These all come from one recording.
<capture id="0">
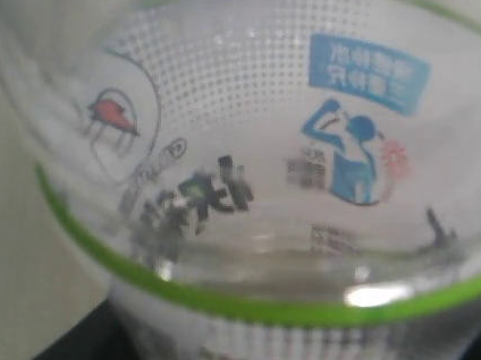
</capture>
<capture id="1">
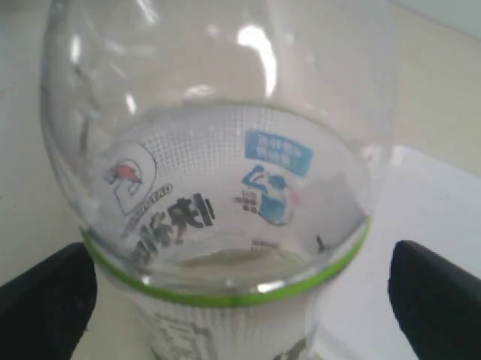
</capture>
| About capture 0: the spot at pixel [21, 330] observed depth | 20 cm. |
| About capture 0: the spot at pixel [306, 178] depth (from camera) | 26 cm. |
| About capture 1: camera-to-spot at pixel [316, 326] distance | 20 cm. |
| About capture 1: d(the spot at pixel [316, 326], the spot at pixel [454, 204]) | 14 cm. |
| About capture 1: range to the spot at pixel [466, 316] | 8 cm. |
